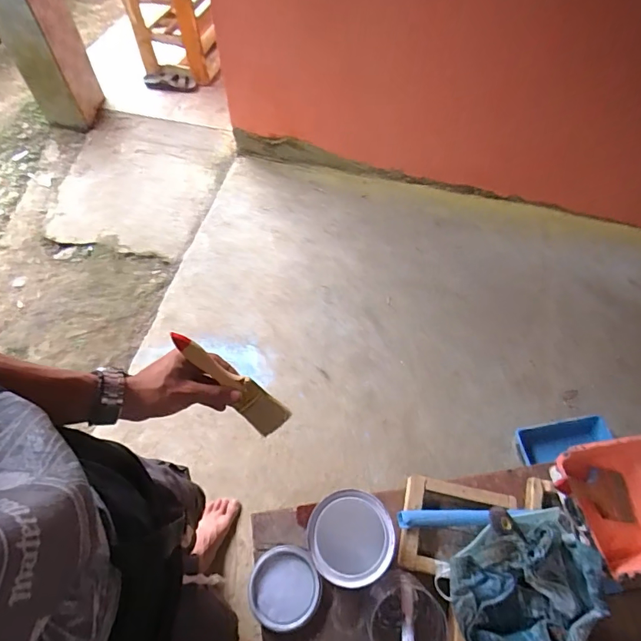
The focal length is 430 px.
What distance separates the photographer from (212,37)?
1711 mm

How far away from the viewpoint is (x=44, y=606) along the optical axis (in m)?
0.239

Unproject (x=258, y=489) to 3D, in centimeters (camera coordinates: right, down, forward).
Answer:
(-16.2, 44.2, 112.3)

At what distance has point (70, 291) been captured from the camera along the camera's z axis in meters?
1.477

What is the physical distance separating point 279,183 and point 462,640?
1.553m

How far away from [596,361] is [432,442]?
61.9cm

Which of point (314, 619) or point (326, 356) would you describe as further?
point (326, 356)

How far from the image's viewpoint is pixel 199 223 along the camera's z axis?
164.9 cm

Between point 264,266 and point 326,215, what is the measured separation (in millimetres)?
324

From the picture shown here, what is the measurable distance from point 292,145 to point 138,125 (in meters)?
0.654

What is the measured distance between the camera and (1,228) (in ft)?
5.345

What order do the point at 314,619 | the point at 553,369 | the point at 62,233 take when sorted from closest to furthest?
the point at 314,619 < the point at 553,369 < the point at 62,233

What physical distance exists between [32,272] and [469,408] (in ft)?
5.006

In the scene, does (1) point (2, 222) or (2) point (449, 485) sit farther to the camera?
(1) point (2, 222)

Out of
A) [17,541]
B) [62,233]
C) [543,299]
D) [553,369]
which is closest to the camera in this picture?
[17,541]

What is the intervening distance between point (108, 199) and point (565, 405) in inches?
69.39

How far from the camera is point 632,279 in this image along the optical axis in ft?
4.795

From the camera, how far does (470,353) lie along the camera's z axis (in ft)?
4.365

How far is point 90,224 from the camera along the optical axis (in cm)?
160.3

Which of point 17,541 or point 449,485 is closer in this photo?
point 17,541

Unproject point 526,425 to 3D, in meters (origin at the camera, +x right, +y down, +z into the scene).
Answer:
(0.574, 0.293, 1.165)

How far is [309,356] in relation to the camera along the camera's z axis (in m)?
1.349

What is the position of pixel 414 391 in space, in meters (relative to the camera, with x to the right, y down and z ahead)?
(0.285, 0.213, 1.274)
